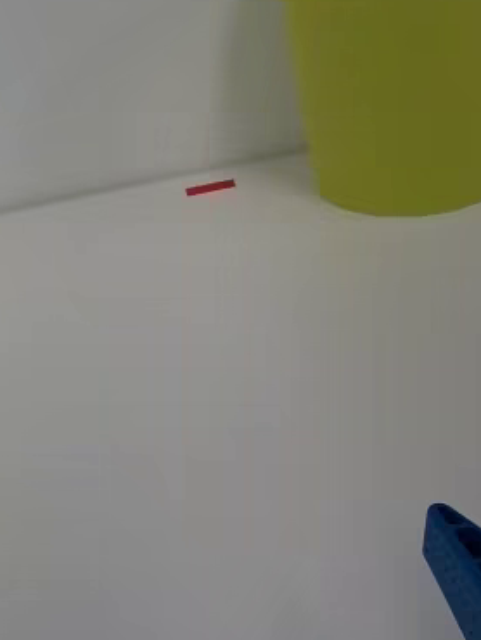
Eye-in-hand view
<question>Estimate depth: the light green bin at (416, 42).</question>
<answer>Looking through the camera, the light green bin at (416, 42) is about 45.6cm away.</answer>
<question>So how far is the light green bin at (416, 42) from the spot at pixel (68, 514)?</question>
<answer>Taking depth into account, the light green bin at (416, 42) and the spot at pixel (68, 514) are 36.4cm apart.</answer>
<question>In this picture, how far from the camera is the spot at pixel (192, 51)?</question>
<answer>The distance from the camera to the spot at pixel (192, 51) comes out to 60.8cm.</answer>
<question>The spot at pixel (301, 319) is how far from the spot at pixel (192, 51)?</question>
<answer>The spot at pixel (192, 51) and the spot at pixel (301, 319) are 30.1cm apart.</answer>
